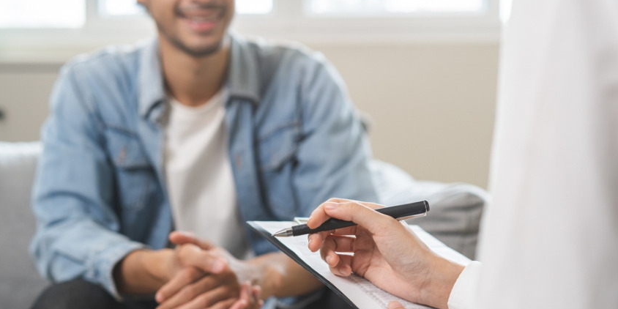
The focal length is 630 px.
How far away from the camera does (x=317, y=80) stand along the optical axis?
1473mm

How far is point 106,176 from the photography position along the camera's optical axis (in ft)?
4.61

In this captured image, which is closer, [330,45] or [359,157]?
[359,157]

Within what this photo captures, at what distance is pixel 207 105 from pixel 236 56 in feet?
0.45

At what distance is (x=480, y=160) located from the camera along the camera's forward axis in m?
2.40

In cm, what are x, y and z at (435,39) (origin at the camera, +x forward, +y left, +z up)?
(236, -48, 43)

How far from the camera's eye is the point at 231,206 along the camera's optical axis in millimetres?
1417

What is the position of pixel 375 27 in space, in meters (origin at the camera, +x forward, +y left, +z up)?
(2.42, -0.26, 0.49)

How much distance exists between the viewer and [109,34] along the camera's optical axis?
8.25 feet

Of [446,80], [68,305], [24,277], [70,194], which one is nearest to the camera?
[68,305]

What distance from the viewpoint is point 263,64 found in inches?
60.0

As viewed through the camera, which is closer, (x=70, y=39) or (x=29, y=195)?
(x=29, y=195)

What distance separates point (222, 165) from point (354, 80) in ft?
3.45

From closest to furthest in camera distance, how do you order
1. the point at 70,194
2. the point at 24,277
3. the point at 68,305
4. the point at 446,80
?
the point at 68,305, the point at 70,194, the point at 24,277, the point at 446,80

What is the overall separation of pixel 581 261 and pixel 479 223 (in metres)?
0.89

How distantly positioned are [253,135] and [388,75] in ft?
3.47

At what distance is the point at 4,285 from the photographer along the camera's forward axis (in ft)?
5.07

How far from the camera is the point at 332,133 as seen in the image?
141cm

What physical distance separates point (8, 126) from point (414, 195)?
1797mm

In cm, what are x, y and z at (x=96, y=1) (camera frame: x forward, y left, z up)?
(258, 87, 63)

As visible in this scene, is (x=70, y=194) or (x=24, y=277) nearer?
(x=70, y=194)

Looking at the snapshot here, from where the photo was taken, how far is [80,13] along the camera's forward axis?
258cm

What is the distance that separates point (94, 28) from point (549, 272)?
8.16 feet
